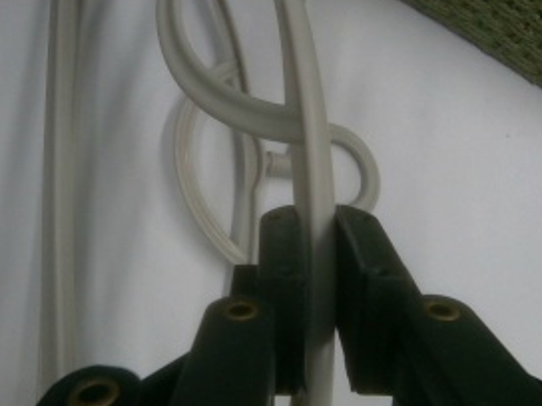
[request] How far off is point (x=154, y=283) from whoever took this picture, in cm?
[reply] 20.7 centimetres
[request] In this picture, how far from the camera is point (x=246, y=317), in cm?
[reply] 6.8 centimetres
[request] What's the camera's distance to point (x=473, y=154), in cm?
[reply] 33.4 centimetres
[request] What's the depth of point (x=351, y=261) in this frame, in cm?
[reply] 8.2 centimetres
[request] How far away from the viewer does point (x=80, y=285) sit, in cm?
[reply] 19.4 centimetres
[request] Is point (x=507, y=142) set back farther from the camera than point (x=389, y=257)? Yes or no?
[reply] yes
